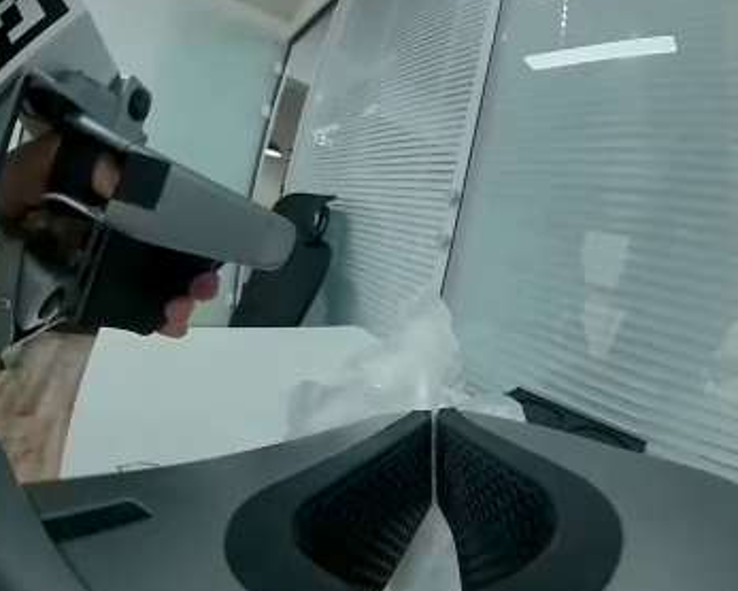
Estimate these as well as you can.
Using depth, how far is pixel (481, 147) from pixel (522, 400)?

A string stretched from pixel (481, 147) to pixel (522, 400) would measure 49.8 cm.

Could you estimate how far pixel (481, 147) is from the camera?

In this image, the depth of pixel (481, 147) is roughly 59.4 cm.

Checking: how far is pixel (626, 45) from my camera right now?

Pixel (626, 45) appears at a camera distance of 32.0 cm.

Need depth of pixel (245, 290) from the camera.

Looking through the camera, pixel (245, 290) is about 121.8 cm away.

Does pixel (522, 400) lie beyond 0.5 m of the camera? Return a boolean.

false

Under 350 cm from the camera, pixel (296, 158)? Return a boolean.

true

